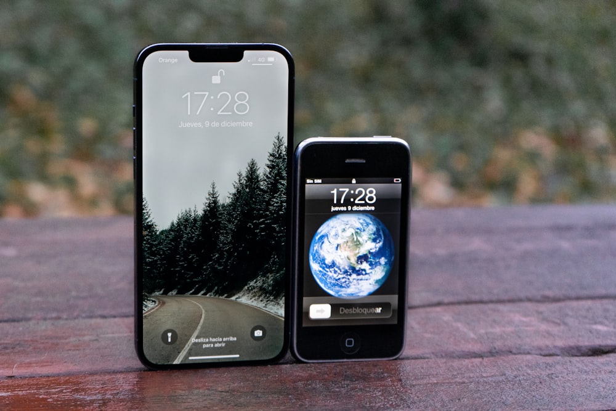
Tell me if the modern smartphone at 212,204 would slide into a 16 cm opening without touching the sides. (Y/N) Y
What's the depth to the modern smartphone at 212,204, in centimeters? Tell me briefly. Around 53.1 cm.
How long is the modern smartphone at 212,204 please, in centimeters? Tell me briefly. Looks like 15.8 cm.
